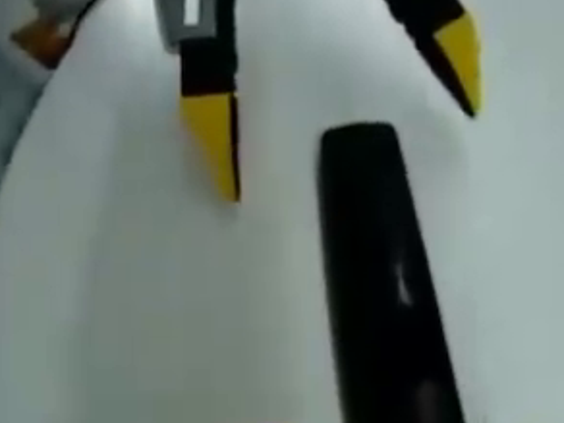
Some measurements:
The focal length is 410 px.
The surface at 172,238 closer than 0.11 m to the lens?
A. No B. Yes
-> A
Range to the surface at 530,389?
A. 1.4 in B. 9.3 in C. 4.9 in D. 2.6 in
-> C
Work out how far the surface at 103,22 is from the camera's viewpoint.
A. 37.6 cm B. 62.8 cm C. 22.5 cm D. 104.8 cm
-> A
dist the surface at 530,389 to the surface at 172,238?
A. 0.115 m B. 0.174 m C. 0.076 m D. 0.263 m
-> B
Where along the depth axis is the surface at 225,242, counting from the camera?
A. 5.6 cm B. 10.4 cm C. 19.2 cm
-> C
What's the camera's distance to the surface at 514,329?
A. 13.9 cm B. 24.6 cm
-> A
